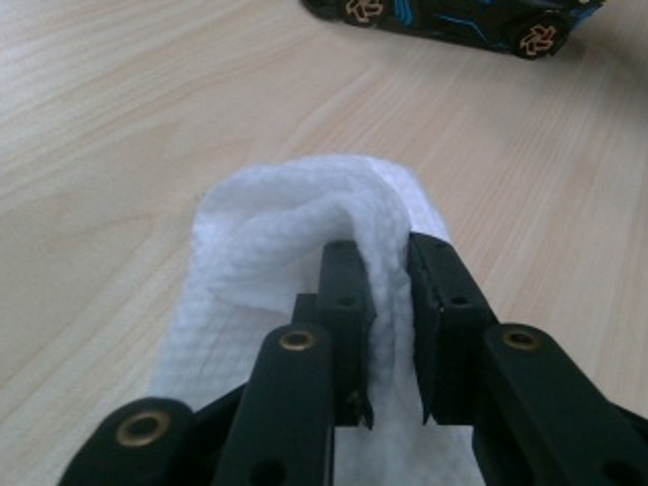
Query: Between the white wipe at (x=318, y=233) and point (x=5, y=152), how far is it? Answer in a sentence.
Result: The vector from point (x=5, y=152) to the white wipe at (x=318, y=233) has a length of 9.6cm.
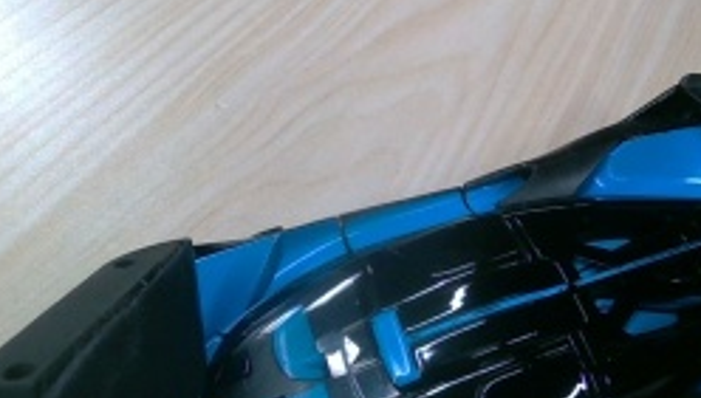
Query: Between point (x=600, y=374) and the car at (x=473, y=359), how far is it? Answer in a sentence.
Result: The vector from the car at (x=473, y=359) to point (x=600, y=374) has a length of 1.9cm.
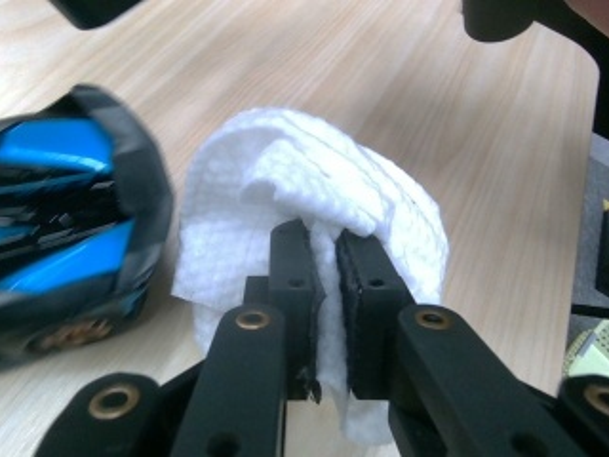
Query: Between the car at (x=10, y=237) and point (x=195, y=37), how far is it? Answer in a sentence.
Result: The vector from point (x=195, y=37) to the car at (x=10, y=237) has a length of 13.5cm.
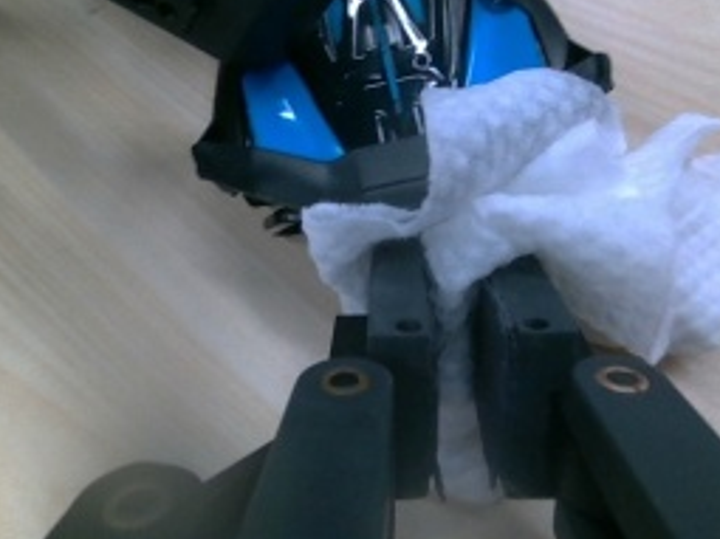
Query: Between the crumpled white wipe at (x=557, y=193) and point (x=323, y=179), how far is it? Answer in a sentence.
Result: The vector from point (x=323, y=179) to the crumpled white wipe at (x=557, y=193) has a length of 3.2cm.
